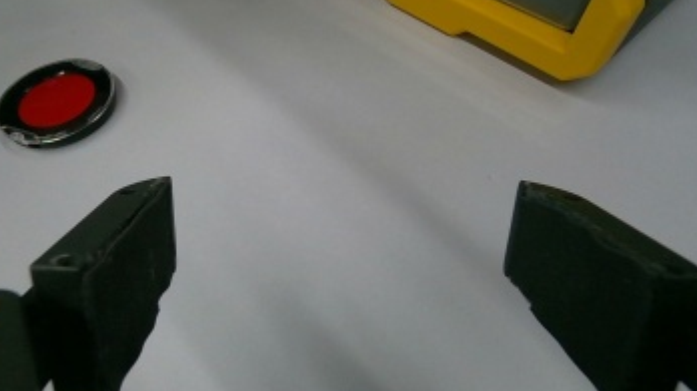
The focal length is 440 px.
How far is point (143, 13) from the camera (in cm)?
29.5
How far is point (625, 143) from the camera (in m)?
0.202
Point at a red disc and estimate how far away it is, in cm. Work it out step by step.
Pixel: (53, 103)
Edge pixels: (18, 116), (92, 86)
Apparent size = √((92 − 18)² + (116 − 86)²) = 80 px
Real size ≈ 4.1 cm
Distance = focal length × real size ÷ apparent size = 440 × 4.1 ÷ 80 = 22.5 cm
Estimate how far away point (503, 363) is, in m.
0.149
